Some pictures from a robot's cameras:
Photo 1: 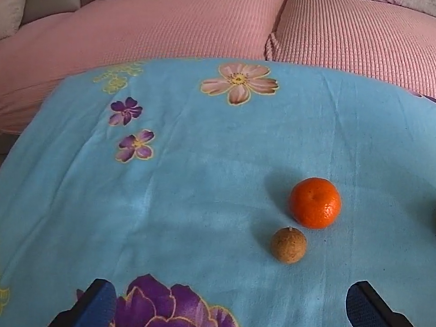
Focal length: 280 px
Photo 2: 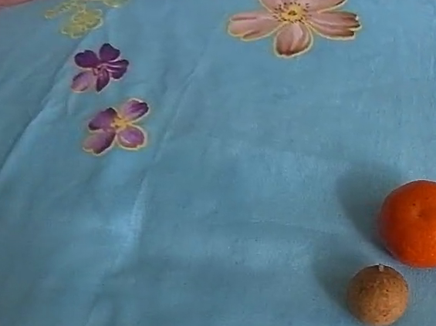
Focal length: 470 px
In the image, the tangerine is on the right.
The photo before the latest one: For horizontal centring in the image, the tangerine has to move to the left.
